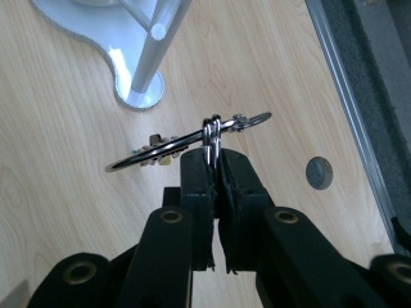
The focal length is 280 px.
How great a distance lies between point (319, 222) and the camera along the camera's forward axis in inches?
16.15

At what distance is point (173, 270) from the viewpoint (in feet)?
0.174

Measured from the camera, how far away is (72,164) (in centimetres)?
30.2

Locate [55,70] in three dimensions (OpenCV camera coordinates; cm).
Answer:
(-17.1, -9.6, 30.6)

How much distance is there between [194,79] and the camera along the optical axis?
36.4 cm

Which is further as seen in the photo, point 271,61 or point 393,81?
point 393,81

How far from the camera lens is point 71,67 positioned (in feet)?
1.025

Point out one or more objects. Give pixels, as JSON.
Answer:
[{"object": "keyring", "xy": [211, 132]}]

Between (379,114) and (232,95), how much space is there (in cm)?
117.0

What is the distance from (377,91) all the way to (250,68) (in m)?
1.151

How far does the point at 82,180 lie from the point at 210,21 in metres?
0.266

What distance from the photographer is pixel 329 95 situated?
43.8 cm

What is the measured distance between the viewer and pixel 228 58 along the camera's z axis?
15.11 inches

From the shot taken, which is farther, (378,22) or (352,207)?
(378,22)

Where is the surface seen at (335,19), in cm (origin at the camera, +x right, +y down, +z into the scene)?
(56.9, -59.0, 125.7)

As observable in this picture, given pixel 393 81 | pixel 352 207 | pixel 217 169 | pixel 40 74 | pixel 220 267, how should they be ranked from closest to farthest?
pixel 217 169 < pixel 40 74 < pixel 220 267 < pixel 352 207 < pixel 393 81

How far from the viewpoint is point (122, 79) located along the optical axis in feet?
1.052

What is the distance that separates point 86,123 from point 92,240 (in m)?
0.132
